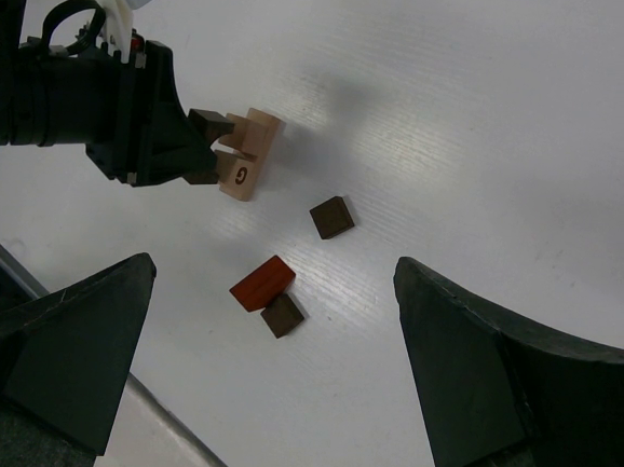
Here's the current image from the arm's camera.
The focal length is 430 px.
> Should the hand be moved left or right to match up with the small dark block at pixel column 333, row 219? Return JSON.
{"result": "right"}
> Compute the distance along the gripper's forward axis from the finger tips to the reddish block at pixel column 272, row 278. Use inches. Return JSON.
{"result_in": 5.0}
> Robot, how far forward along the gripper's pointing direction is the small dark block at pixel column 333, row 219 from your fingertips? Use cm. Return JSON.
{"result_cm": 15.5}
